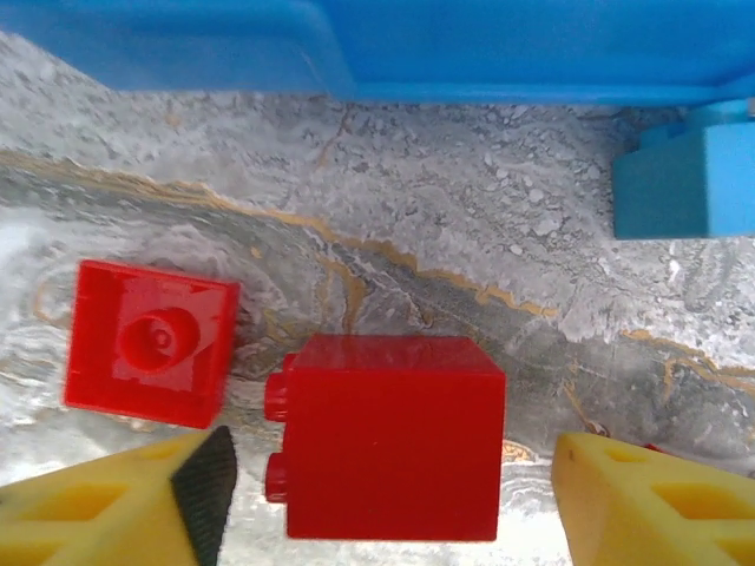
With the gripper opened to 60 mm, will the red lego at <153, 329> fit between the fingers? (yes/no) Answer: Yes.
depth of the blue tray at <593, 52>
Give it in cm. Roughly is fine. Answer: 7
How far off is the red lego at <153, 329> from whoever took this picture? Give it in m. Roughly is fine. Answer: 0.10
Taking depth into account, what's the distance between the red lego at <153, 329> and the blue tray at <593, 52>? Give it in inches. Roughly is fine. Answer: 4
